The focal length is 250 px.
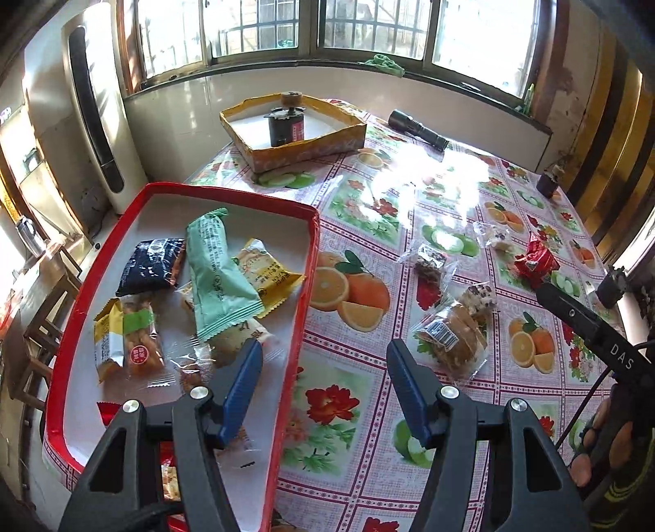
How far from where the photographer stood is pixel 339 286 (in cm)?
23.4

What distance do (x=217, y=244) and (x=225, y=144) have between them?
60.53 inches

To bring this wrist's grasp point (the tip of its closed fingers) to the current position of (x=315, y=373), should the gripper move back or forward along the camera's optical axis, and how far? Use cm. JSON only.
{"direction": "forward", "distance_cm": 5.8}

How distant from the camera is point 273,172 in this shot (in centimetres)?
31.7

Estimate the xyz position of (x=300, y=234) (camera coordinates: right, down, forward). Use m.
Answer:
(-0.023, -0.041, 0.237)

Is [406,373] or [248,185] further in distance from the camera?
[248,185]

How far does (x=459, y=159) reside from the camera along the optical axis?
47.5 cm

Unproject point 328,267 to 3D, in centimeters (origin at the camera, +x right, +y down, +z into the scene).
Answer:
(0.3, -0.9, 24.1)

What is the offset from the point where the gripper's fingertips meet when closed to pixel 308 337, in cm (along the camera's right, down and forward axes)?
(-1.3, 1.4, 7.1)

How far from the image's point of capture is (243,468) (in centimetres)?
13.4

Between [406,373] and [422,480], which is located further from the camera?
[422,480]

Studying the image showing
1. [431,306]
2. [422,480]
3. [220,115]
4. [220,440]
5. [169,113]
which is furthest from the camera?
[169,113]

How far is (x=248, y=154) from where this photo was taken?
1.000ft

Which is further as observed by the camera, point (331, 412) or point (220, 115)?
point (220, 115)

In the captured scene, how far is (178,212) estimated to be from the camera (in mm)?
227

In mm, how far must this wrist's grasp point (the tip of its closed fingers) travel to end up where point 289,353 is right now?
52

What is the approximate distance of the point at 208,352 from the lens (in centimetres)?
16.5

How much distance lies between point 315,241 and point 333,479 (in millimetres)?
197

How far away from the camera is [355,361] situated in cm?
20.1

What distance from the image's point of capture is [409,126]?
1.624 ft

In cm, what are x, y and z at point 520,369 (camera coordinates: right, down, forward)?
(21.5, 10.1, 20.1)

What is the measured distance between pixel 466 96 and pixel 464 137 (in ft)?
0.76

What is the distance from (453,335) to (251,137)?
44.2cm

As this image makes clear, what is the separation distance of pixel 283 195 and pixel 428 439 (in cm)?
27.9

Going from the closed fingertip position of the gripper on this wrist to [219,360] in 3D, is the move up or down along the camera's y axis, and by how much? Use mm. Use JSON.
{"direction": "down", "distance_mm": 25}

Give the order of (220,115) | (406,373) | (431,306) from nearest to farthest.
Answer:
(406,373) < (431,306) < (220,115)

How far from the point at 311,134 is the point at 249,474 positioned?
467 millimetres
